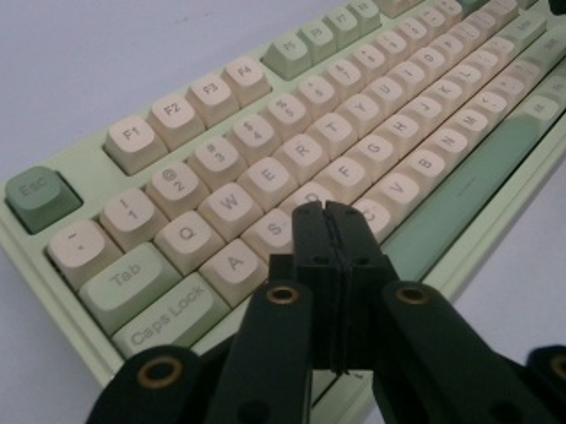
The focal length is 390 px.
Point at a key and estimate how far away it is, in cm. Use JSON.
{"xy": [234, 267], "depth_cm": 12.6}
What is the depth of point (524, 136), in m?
0.172
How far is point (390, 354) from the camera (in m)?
0.064
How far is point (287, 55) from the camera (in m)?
0.178
